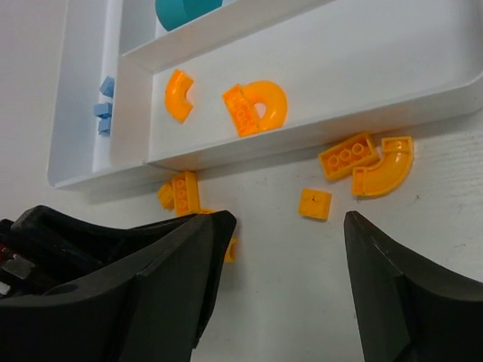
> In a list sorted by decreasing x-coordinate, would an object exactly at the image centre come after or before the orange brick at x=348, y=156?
After
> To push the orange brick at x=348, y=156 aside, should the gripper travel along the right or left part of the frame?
Right
